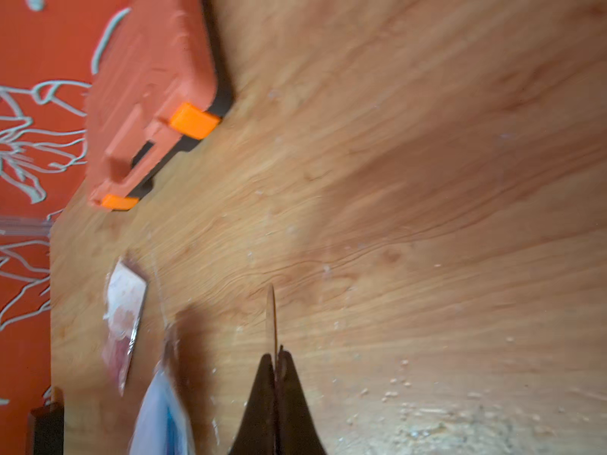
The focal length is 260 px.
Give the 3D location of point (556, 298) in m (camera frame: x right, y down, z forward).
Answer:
(0.115, 0.030, 0.131)

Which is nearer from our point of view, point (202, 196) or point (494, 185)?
point (494, 185)

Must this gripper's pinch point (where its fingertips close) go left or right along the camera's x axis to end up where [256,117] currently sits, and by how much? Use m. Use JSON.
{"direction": "left", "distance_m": 0.037}

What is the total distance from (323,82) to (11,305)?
2.908 feet

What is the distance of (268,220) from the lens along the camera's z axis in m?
0.224

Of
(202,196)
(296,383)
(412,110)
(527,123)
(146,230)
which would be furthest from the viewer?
(146,230)

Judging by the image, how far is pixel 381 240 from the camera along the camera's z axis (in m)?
0.173

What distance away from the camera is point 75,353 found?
47.6 centimetres

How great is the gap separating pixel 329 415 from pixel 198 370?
153mm

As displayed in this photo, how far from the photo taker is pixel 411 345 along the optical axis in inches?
6.33

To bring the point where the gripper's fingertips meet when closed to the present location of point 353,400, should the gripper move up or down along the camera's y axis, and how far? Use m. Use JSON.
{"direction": "down", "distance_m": 0.059}

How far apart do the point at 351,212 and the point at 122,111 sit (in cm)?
29.0

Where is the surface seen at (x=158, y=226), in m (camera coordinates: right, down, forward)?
(-0.197, -0.001, 0.326)

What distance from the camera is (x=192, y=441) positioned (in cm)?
25.3

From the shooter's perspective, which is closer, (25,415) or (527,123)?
(527,123)

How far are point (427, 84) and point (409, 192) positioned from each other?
0.063 metres

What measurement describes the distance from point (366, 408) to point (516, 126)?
17.4cm

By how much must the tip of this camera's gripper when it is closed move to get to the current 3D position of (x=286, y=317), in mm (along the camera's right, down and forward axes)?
(-6, 19, 113)

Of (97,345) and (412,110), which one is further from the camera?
(97,345)

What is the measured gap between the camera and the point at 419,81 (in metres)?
0.166

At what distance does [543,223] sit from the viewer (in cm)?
13.4

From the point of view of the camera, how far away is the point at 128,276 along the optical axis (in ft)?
1.130

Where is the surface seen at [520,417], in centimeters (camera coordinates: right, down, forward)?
(10.2, 8.4, 13.5)

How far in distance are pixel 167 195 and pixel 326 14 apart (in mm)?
258

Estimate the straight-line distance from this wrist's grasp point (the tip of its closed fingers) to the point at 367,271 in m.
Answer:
0.098

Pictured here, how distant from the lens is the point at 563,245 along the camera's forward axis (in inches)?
5.13

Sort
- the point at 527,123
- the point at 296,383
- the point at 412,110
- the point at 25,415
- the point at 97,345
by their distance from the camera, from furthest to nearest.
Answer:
the point at 25,415
the point at 97,345
the point at 412,110
the point at 527,123
the point at 296,383
